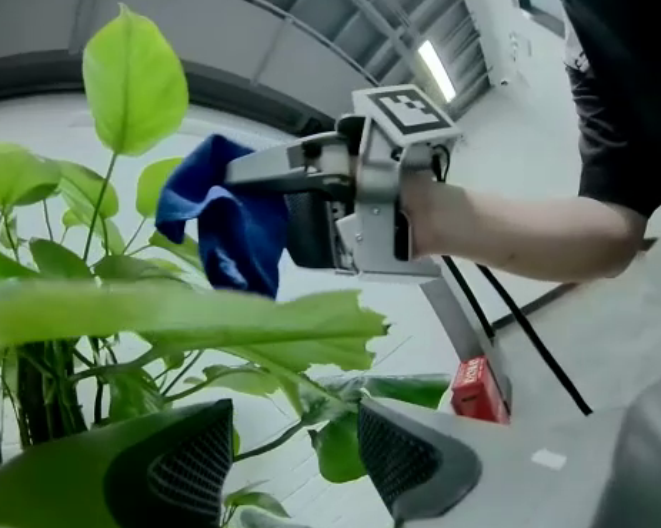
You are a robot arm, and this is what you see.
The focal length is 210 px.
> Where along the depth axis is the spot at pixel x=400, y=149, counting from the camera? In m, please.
0.138 metres.
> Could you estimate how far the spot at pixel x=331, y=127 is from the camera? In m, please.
2.408 metres.
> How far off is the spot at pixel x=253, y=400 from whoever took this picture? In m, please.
0.508 metres.
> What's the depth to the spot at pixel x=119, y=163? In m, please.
0.655 metres.
